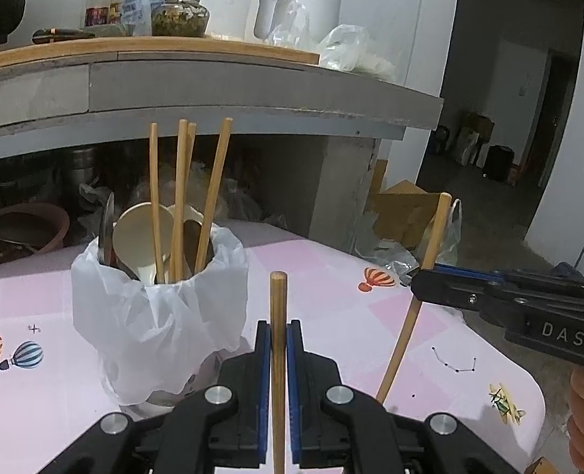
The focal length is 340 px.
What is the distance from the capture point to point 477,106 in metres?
4.058

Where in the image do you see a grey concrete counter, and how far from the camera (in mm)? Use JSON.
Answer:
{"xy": [223, 83], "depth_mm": 371}

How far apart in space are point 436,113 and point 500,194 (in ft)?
11.477

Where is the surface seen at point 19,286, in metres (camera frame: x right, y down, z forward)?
(-0.376, 0.066, 0.345)

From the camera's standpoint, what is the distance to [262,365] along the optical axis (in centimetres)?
9.4

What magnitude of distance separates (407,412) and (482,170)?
15.389 ft

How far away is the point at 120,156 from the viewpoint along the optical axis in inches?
28.86

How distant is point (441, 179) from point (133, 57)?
11.403ft

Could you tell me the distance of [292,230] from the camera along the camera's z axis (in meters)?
0.700

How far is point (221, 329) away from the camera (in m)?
0.237

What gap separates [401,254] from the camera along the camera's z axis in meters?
0.836

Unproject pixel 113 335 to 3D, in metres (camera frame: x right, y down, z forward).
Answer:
(-0.107, 0.059, 0.174)

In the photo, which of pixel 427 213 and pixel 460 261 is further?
pixel 460 261

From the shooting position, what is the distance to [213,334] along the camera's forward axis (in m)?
0.230

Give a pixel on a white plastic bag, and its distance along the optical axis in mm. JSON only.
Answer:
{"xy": [160, 322], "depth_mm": 190}

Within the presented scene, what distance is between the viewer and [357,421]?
0.068 metres

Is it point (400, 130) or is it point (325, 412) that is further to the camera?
point (400, 130)

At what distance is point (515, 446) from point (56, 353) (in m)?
0.549

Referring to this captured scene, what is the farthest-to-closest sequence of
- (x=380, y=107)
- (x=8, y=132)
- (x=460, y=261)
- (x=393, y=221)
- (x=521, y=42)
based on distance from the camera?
(x=521, y=42) → (x=460, y=261) → (x=393, y=221) → (x=380, y=107) → (x=8, y=132)
